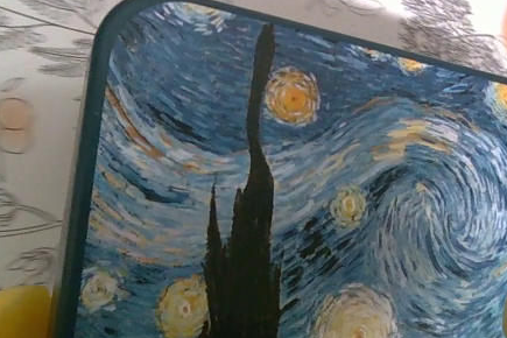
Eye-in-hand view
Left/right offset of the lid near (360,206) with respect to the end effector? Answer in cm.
Roughly 2 cm right for the lid near (360,206).

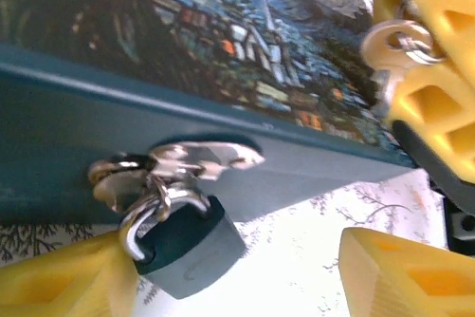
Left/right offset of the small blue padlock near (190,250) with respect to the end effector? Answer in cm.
Roughly 1 cm left for the small blue padlock near (190,250).

